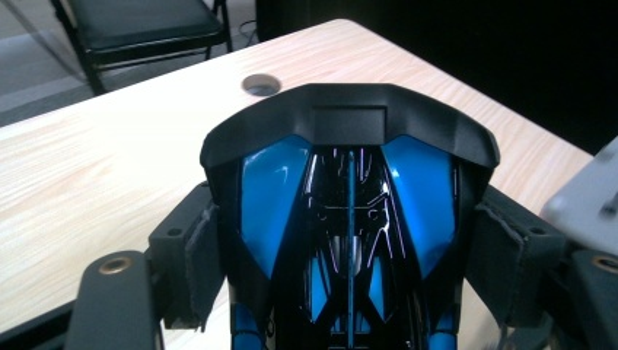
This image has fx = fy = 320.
<question>Find the distance between the spot at (276, 260) and the camera. Answer in mm.</question>
<answer>~76 mm.</answer>
<question>Which is closest to the camera between the spot at (107, 61) and the spot at (86, 105)?</question>
<answer>The spot at (86, 105).</answer>
<question>Please give distance of the spot at (276, 260) from the spot at (107, 61). Answer in mm.</question>
<answer>~1021 mm.</answer>
<question>i need the depth for the spot at (21, 28)
Answer in mm.</question>
<answer>~1264 mm.</answer>
<question>Is it the spot at (382, 69) or the spot at (15, 220) that's farther from the camera?</question>
<answer>The spot at (382, 69).</answer>
<question>what is distance of the spot at (362, 203) to the camera
Answer in mm.</question>
<answer>~72 mm.</answer>
<question>how far away is the spot at (86, 105) from the spot at (15, 220)
Answer in mm.</question>
<answer>~145 mm.</answer>
<question>If you measured straight from the spot at (382, 69) to the spot at (21, 28) with a ruler, what would you get, in mm?</question>
<answer>~1557 mm.</answer>
